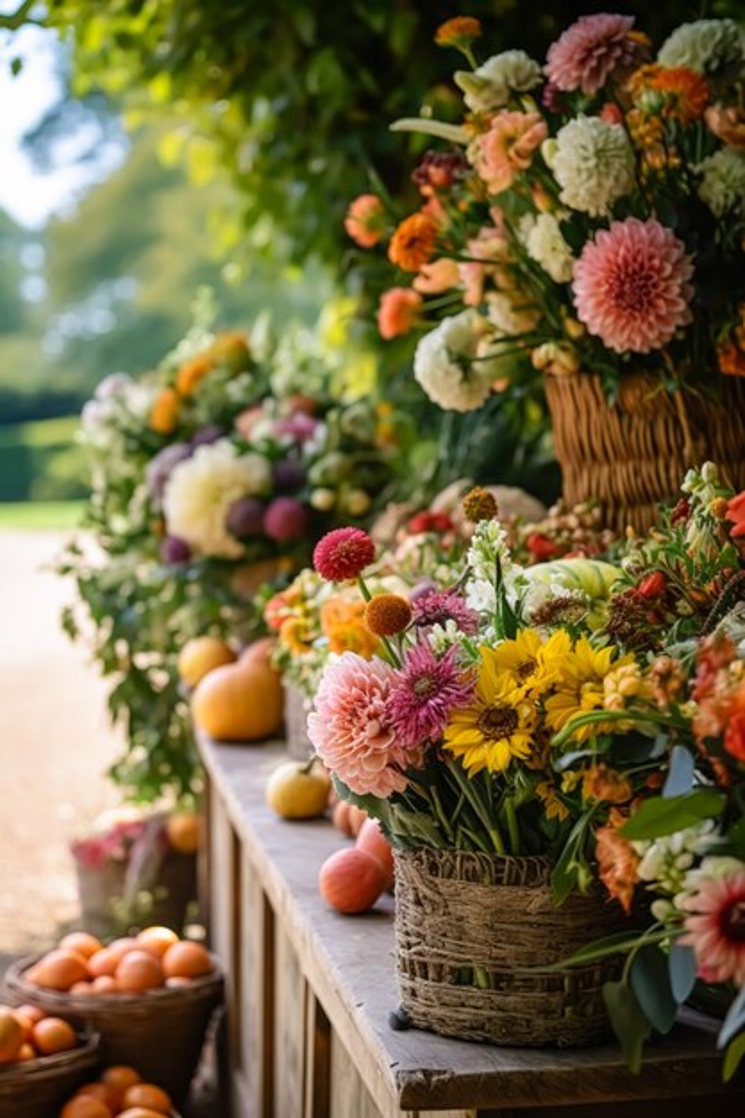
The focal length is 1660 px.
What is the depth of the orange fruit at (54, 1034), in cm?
276.2
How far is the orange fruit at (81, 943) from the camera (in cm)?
309.2
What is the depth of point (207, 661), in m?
3.295
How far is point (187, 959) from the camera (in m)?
2.977
